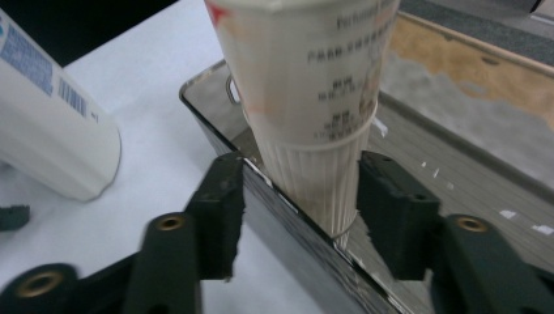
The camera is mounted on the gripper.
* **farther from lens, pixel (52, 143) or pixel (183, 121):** Pixel (183, 121).
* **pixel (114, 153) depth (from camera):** 0.255 m.
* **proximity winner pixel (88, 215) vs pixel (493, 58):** Pixel (493, 58).
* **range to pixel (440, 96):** 0.213 m.
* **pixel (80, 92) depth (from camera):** 0.239 m.
